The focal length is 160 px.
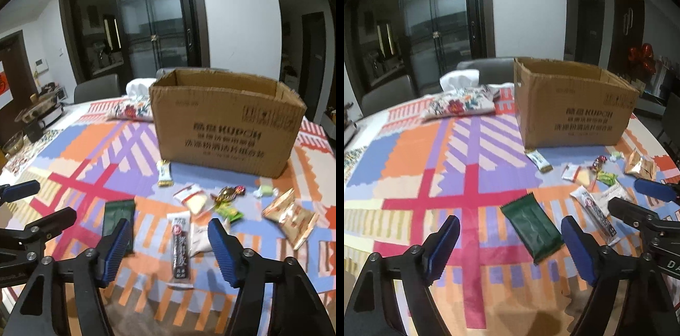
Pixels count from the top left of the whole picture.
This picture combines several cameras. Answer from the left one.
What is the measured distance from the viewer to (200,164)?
0.956 feet

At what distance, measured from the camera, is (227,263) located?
2.95 inches

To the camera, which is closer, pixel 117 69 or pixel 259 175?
pixel 259 175

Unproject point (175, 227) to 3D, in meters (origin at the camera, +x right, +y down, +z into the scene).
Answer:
(0.009, 0.077, 0.198)

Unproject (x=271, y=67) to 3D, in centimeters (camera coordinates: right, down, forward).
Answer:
(82.8, -83.0, 89.3)

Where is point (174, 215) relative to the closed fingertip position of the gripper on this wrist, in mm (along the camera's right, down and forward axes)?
(7, 23, 96)

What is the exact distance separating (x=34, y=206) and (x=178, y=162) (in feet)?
1.15

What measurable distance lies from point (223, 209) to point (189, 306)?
0.14 m

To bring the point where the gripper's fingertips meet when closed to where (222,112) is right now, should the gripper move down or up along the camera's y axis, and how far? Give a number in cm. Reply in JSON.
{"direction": "up", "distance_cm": 12.2}

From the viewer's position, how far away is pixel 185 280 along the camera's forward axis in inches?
6.05

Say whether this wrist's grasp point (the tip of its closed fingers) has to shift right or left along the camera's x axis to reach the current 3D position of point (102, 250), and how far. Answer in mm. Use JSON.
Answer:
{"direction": "left", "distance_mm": 39}

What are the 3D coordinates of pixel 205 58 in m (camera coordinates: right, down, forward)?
(0.304, -0.912, 1.061)

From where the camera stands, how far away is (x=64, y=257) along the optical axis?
7.36 inches

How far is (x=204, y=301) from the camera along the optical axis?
0.14 m

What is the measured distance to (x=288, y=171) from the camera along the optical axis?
10.27 inches

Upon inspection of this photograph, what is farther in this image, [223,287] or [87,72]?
[87,72]

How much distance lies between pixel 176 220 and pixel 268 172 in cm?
18.6

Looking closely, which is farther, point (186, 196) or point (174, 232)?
point (186, 196)

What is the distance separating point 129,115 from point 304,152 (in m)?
0.50

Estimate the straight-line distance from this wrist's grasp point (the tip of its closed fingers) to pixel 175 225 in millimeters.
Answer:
79

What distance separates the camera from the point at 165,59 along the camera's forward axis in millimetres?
1272

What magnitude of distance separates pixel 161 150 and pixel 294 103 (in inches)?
9.33

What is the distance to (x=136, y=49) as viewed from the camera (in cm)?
124.8

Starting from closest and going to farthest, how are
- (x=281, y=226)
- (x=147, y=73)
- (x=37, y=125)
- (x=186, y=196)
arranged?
(x=281, y=226) → (x=186, y=196) → (x=37, y=125) → (x=147, y=73)

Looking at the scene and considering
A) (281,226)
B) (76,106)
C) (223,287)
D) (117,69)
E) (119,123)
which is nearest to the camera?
(223,287)

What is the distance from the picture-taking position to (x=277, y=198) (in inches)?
7.89

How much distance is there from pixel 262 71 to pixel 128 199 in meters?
1.38
